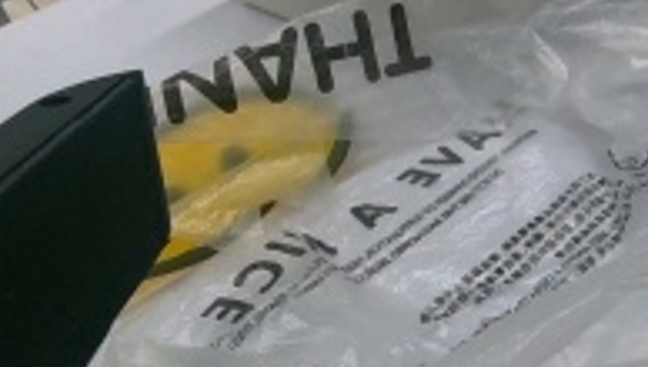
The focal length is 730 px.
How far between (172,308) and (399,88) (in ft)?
0.36

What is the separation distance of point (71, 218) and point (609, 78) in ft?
0.67

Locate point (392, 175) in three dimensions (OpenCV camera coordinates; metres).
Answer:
(0.026, -0.003, 0.268)

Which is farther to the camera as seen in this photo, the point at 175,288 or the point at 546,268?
the point at 175,288

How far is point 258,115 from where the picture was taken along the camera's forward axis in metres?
0.27

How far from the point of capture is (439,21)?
0.895ft

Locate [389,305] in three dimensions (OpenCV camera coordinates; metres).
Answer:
(0.020, 0.036, 0.220)

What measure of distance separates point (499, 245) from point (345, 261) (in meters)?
0.05

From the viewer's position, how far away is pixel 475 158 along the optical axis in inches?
10.27

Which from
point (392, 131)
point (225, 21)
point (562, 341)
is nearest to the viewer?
point (562, 341)

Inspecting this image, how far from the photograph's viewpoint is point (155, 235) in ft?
0.32

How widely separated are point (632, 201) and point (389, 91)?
0.10 m

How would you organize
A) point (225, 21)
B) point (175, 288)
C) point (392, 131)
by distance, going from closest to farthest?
point (175, 288)
point (392, 131)
point (225, 21)

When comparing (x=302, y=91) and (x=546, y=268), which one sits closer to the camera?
(x=546, y=268)

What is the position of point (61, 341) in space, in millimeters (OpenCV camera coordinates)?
(-26, 16, 81)

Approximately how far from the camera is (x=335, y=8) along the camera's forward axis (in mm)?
270

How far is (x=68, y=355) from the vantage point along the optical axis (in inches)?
3.26

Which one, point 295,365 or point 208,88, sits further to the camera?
point 208,88

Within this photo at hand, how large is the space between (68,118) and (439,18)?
0.21m

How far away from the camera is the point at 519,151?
0.843ft

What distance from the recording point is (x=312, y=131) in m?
0.27

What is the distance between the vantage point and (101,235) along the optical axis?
8.7 centimetres
